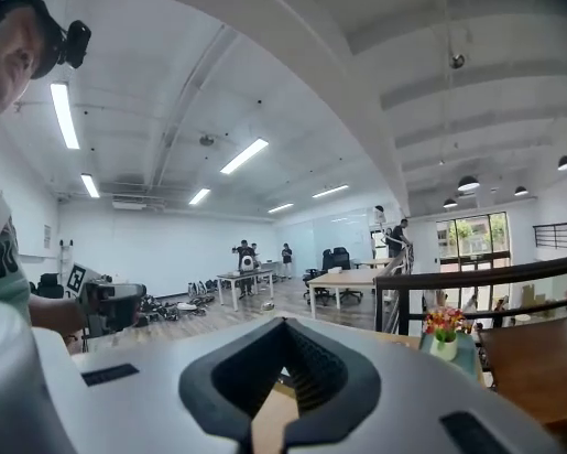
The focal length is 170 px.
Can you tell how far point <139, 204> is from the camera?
Point <139, 204> sits about 155.0 in away.

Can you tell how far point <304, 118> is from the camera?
Point <304, 118> sits about 115.3 in away.

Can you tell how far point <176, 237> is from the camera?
Point <176, 237> sits about 199.3 in away.

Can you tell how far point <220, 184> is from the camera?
Point <220, 184> sits about 211.8 in away.

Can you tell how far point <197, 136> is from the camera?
Point <197, 136> sits about 116.3 in away.

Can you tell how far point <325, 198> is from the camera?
Point <325, 198> sits about 236.8 in away.

